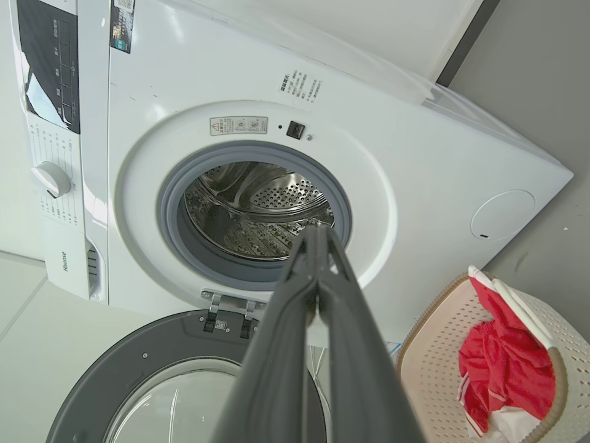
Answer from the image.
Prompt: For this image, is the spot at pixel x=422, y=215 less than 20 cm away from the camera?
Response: no

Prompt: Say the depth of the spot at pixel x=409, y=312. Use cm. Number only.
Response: 68.2

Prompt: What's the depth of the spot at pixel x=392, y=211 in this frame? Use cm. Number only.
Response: 51.3

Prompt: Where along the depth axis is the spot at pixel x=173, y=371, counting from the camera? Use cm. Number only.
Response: 56.2

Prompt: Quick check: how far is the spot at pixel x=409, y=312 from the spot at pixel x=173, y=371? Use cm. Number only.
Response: 50.3

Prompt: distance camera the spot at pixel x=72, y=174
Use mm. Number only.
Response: 480

